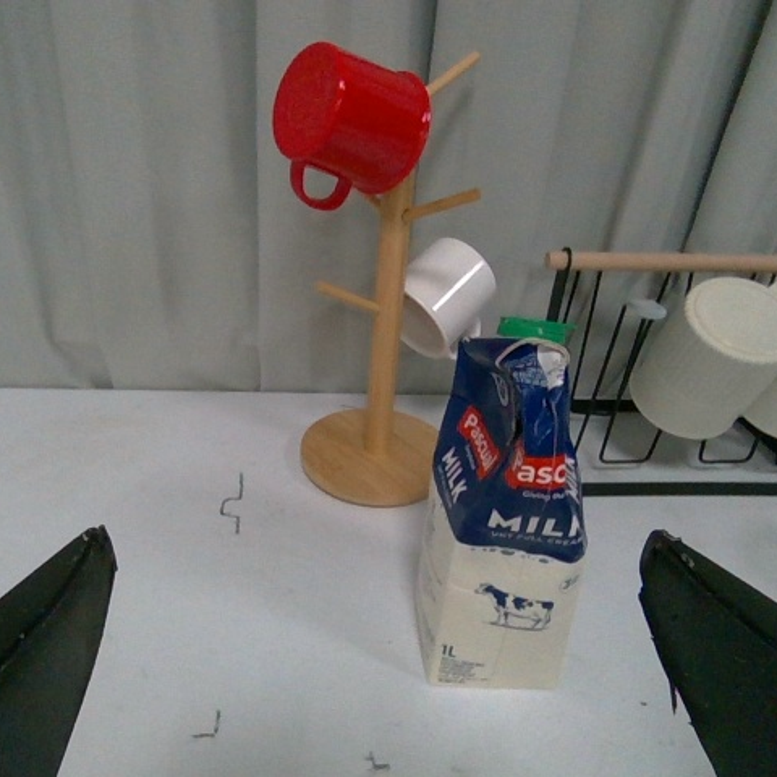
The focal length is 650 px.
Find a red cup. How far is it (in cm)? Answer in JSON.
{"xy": [350, 117], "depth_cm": 34.9}
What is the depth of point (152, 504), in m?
0.490
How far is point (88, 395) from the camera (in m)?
0.628
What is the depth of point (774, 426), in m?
0.476
